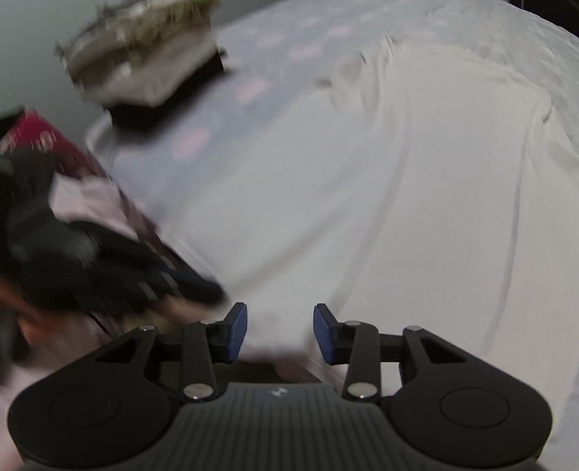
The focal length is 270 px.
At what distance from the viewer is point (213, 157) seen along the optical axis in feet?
1.184

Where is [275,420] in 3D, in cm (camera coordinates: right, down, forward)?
(-0.2, 3.4, 4.4)

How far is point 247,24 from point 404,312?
0.950 metres

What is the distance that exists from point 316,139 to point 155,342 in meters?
0.303

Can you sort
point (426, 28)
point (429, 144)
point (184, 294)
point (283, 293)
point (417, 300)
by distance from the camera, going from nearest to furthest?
point (184, 294)
point (417, 300)
point (283, 293)
point (429, 144)
point (426, 28)

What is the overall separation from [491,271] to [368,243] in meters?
0.119

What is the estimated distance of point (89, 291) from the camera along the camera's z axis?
4.74 inches

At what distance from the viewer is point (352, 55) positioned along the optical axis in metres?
0.435

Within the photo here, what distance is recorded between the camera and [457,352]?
6.5cm

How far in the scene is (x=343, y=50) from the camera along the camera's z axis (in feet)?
1.492

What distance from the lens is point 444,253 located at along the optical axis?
22.0 cm

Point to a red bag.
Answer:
(43, 141)

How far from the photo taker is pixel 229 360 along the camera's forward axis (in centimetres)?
8.9

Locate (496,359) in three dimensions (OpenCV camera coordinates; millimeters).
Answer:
(167, 97, 163)

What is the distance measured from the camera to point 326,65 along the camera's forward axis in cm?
43.1

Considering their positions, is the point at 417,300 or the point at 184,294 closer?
the point at 184,294

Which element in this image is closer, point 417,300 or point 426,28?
point 417,300

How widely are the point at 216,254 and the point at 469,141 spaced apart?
1.055ft
